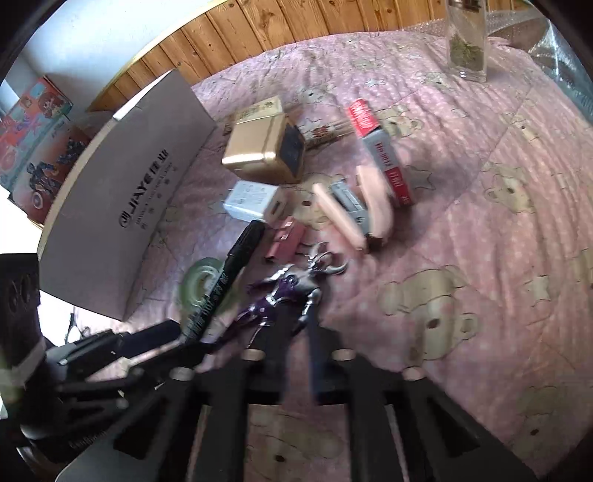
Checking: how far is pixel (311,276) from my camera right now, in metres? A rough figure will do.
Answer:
0.15 metres
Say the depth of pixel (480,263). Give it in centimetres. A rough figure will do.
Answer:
11 centimetres
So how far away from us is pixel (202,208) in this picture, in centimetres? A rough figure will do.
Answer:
21 centimetres
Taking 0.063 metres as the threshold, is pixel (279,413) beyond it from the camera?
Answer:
yes
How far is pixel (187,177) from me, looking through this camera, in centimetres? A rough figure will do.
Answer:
25 centimetres
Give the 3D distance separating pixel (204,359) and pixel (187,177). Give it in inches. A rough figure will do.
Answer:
9 inches
